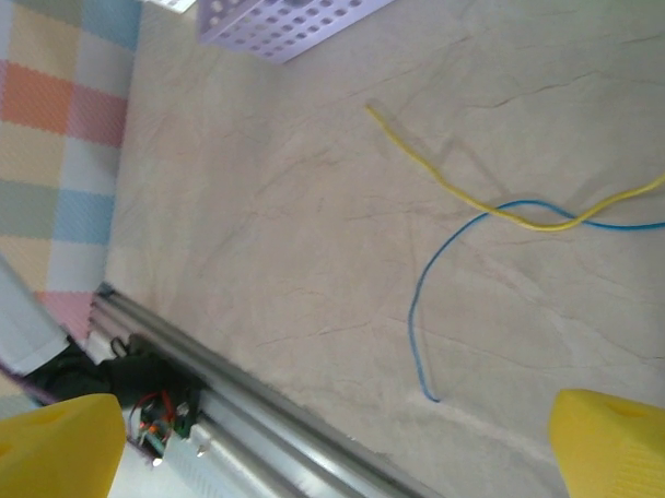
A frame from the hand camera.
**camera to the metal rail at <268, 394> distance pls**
37.8 cm.

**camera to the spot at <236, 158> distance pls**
45.0 cm.

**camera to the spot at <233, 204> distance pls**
44.8 cm.

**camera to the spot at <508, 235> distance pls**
24.1 cm.

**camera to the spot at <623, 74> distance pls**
20.8 cm.

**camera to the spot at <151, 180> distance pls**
61.2 cm.

